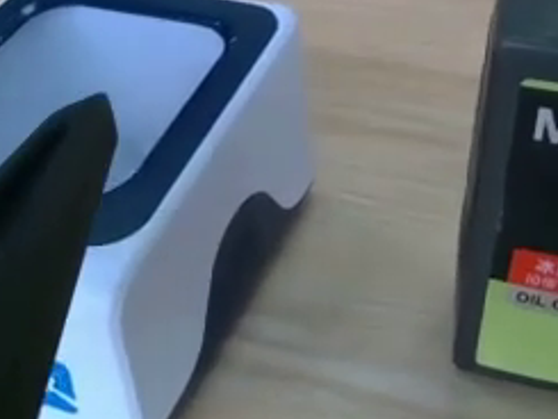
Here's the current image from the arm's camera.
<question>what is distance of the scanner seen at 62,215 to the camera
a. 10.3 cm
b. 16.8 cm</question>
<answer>a</answer>
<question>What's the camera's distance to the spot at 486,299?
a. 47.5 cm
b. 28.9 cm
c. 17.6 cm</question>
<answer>c</answer>
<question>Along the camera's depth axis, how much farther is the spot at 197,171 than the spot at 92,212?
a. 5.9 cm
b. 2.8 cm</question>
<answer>a</answer>
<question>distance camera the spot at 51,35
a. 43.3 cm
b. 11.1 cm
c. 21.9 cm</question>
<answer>c</answer>
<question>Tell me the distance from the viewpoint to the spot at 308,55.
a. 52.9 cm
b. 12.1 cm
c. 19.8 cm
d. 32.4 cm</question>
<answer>d</answer>
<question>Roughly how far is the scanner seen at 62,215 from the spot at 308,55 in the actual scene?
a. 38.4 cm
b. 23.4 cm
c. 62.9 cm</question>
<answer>b</answer>
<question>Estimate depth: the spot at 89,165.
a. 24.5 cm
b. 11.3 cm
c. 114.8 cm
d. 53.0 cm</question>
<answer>b</answer>
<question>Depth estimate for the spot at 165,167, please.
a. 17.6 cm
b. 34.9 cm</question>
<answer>a</answer>
